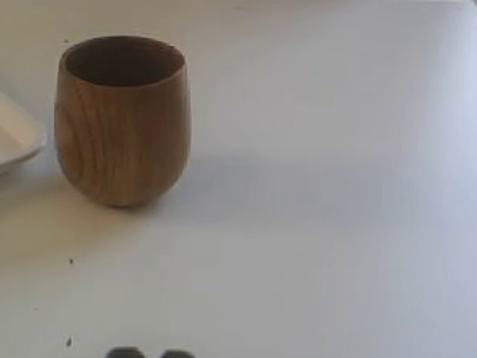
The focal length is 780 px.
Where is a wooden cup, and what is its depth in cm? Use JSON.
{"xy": [122, 122], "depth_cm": 42.3}
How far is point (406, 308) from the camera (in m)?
0.399
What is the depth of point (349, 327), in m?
0.387
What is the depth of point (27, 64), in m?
0.625
